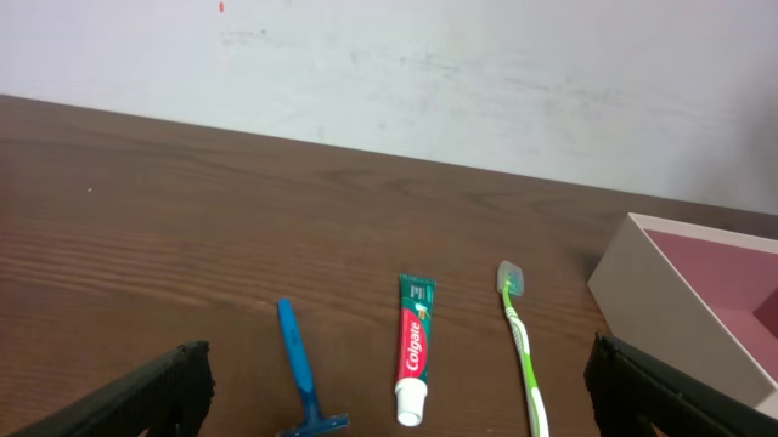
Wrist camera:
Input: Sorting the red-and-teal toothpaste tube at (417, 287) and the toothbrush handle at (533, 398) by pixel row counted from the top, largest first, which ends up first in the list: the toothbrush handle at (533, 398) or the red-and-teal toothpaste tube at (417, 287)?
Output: the toothbrush handle
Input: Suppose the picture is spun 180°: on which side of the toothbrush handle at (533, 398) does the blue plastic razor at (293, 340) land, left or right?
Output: right
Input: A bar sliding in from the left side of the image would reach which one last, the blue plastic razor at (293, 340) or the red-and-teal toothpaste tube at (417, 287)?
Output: the red-and-teal toothpaste tube
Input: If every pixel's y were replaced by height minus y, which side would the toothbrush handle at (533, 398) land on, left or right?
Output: right
